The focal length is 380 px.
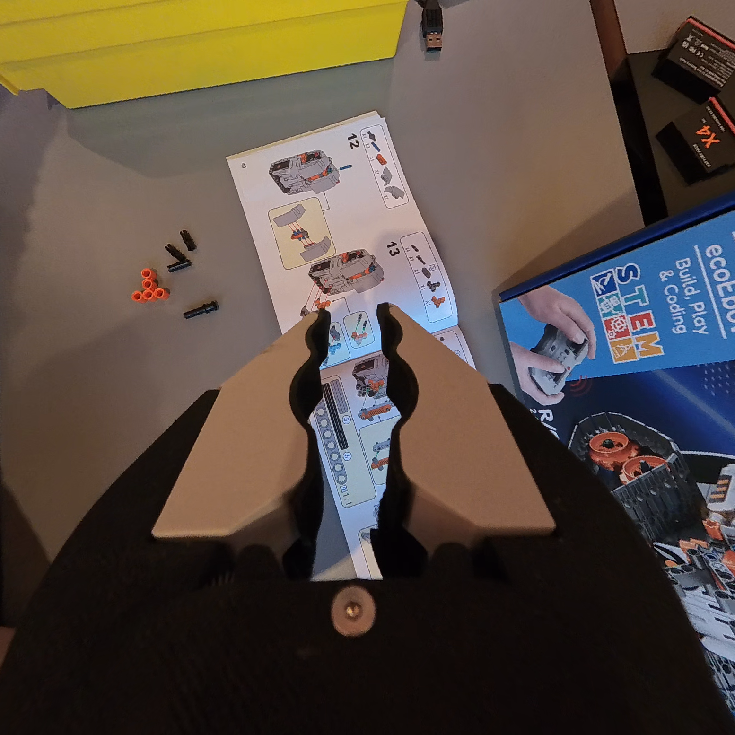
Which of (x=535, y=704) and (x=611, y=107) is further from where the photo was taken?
(x=611, y=107)

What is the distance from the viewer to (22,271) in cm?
27.6

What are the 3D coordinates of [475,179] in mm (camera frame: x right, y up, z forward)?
(85, 150, 294)

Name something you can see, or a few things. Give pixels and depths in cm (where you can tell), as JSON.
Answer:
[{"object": "USB cable", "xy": [432, 30]}, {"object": "open instruction booklet", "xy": [338, 206], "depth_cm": 28.7}, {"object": "blue kit box", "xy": [667, 383], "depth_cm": 18.3}]

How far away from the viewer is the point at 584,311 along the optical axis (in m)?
0.212

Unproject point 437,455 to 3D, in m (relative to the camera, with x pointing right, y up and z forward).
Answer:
(0.014, -0.017, 0.079)

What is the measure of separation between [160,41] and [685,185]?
405 millimetres

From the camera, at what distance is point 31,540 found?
0.265 m

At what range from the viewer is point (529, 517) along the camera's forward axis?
0.223 ft

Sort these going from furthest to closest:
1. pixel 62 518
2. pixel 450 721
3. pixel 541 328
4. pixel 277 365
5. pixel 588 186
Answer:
pixel 588 186 → pixel 62 518 → pixel 541 328 → pixel 277 365 → pixel 450 721

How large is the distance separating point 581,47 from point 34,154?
0.448m

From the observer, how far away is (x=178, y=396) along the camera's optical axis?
0.902 feet

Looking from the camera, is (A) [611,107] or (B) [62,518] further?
(A) [611,107]

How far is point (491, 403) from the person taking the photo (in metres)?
0.091

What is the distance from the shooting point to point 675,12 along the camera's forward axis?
1.015ft

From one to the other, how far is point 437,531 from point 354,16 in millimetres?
326

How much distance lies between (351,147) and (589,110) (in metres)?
0.196

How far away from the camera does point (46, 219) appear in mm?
279
